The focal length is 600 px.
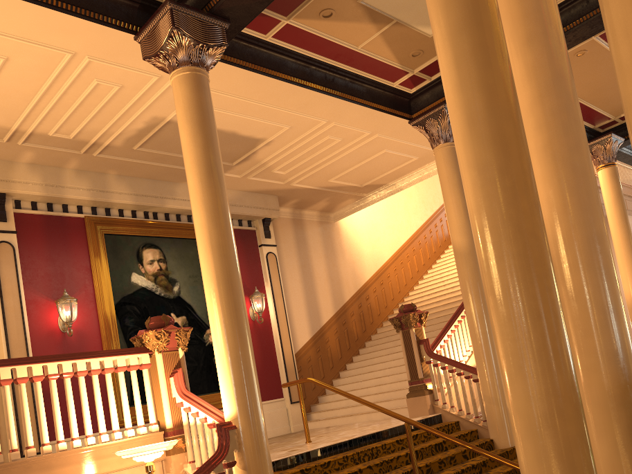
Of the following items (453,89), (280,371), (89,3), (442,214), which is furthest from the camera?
(442,214)

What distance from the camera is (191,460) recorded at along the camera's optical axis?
5944 mm

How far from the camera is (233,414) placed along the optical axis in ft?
17.1

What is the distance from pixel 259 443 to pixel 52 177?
6.26 m

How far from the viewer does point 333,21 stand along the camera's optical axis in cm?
718

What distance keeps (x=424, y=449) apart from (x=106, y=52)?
603 centimetres

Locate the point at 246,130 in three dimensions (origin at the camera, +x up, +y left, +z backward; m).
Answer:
(1.58, 1.06, -9.64)

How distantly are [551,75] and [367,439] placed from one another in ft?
17.5

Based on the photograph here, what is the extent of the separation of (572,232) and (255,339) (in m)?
8.85

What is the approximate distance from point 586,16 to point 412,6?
7.02 feet

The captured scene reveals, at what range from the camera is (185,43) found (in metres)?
6.01

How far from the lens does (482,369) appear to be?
8.16m

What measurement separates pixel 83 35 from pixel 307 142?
13.9 ft

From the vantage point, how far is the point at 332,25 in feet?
23.8

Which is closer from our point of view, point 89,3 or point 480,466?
point 89,3

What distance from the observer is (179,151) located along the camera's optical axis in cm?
994

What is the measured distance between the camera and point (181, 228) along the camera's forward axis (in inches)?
444

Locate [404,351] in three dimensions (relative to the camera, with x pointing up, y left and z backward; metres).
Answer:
(-1.78, -1.41, -9.22)

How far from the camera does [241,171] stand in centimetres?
1116

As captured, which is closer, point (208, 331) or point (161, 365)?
point (161, 365)

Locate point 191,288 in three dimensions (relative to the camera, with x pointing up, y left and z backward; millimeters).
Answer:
(-952, 2232, -11049)

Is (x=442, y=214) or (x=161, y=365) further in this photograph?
(x=442, y=214)

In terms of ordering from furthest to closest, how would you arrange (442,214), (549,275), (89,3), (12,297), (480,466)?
(442,214)
(12,297)
(480,466)
(89,3)
(549,275)
